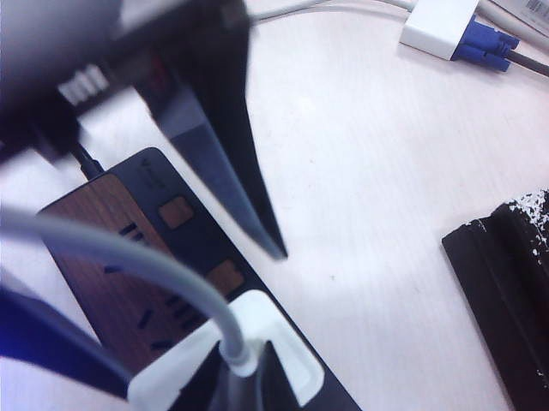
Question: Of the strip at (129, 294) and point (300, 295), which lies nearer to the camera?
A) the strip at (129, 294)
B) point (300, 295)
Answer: A

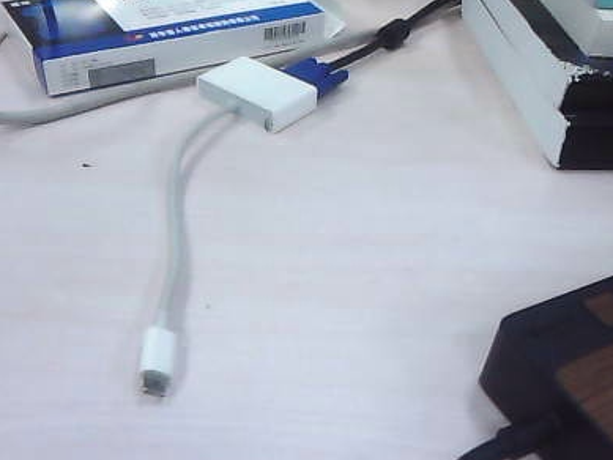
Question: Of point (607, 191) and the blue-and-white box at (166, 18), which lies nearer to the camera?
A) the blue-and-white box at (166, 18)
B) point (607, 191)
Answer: B

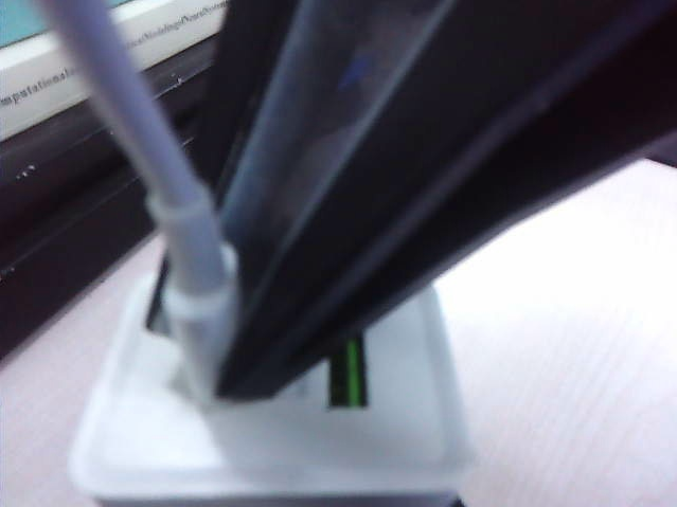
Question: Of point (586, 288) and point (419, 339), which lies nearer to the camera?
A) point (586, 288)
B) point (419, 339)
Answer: B

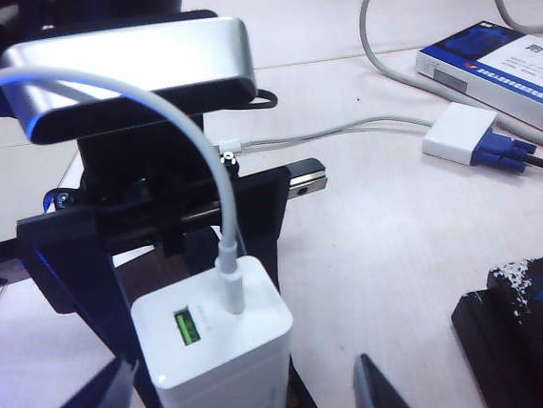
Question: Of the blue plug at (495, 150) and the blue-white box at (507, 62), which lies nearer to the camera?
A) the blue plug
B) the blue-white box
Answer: A

